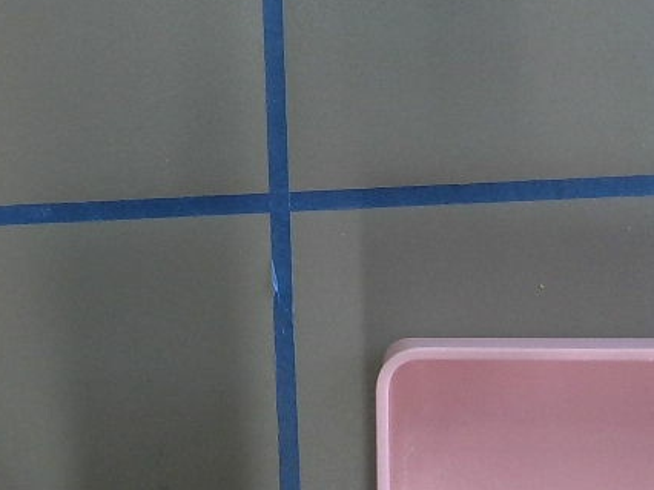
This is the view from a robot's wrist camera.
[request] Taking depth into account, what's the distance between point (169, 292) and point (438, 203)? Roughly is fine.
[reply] 14 cm
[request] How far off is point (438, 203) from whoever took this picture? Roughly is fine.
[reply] 36 cm
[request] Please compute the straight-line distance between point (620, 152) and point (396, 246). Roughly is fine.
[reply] 12 cm
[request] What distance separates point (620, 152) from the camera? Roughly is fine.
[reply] 36 cm
